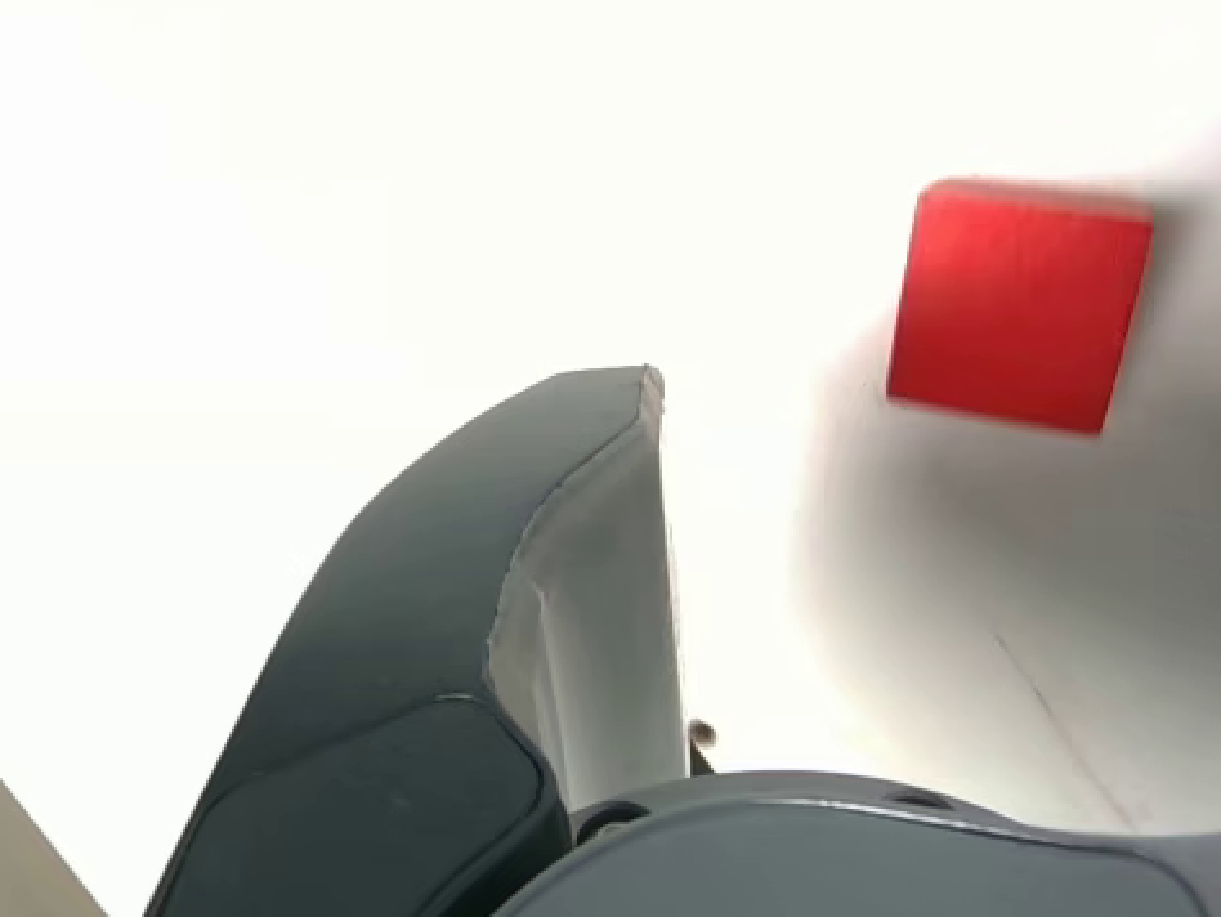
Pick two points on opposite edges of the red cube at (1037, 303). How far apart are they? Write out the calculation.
Physical size ≈ 4.0 cm
Edges: (904, 281), (1133, 319)
Size in the image = √((1133 - 904)² + (319 - 281)²) = 232 px
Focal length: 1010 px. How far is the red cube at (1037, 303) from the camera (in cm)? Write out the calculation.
Distance = focal length · physical size / size in the image = 1010 · 4.0 / 232 = 17.4 cm
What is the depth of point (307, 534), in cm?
31.0
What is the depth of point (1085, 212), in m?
0.174
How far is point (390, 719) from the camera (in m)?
0.075
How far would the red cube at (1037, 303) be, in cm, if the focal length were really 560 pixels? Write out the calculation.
Distance = focal length · physical size / size in the image = 560 · 4.0 / 232 = 9.7 cm
